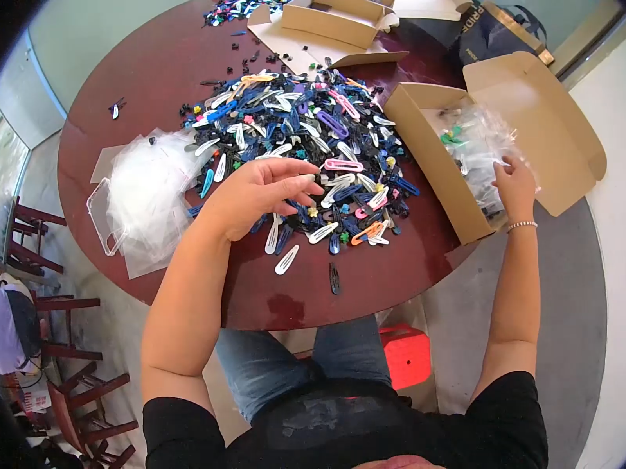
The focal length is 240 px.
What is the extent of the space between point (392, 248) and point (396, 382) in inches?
36.57

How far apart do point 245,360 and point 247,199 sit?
39.8 centimetres

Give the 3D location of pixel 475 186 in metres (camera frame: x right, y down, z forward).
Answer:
(0.324, -0.098, 0.398)

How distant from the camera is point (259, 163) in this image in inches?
10.00

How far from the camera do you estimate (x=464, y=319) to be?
0.881m

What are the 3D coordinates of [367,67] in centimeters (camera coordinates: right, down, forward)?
(14.9, -48.9, 56.8)

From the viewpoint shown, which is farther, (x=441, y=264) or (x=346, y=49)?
(x=346, y=49)

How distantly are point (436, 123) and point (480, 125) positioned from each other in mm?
115

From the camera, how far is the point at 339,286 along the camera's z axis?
1.090 feet

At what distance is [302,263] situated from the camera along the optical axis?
13.12 inches

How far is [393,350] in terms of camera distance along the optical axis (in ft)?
2.801

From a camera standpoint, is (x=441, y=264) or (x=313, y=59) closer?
(x=441, y=264)

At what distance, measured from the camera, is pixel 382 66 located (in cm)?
57.2

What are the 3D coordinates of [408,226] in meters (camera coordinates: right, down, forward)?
(0.165, -0.014, 0.393)

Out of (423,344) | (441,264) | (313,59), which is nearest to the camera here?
(441,264)

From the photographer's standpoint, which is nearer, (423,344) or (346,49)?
(346,49)

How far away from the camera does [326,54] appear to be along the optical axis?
0.482m

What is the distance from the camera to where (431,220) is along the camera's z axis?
0.407 metres

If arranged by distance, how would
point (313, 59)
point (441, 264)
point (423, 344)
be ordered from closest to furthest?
point (441, 264) < point (313, 59) < point (423, 344)

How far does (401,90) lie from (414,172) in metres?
0.163

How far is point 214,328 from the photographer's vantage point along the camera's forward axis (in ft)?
0.878

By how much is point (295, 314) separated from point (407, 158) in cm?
33.9

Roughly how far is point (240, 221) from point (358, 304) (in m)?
0.199
